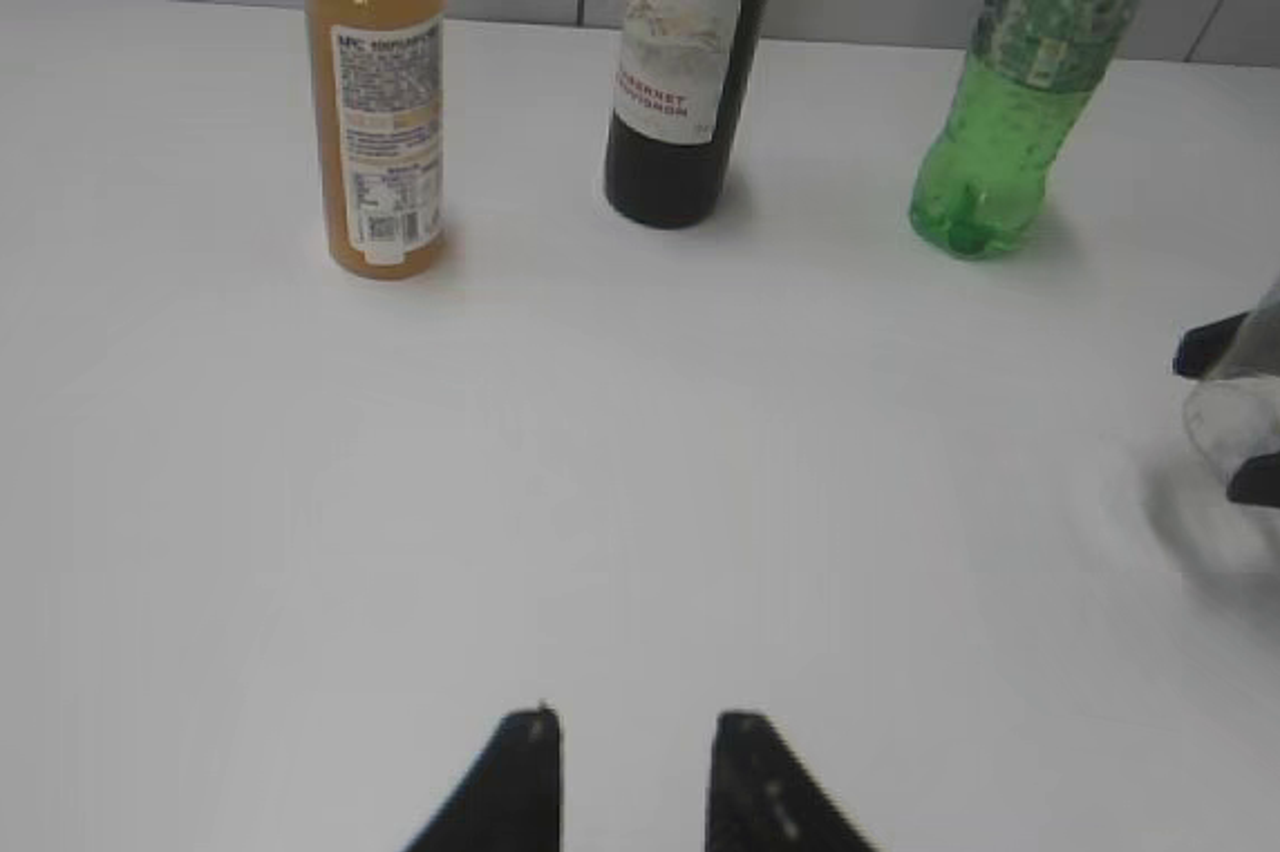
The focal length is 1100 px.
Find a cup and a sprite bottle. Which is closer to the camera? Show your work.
Cup: at (1263, 381), depth ≈ 35.9 cm
Sprite bottle: at (1001, 124), depth ≈ 49.7 cm
Depths: 35.9 < 49.7
Closer: cup
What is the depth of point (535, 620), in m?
0.376
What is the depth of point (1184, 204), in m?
0.597
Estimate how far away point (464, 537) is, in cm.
39.4
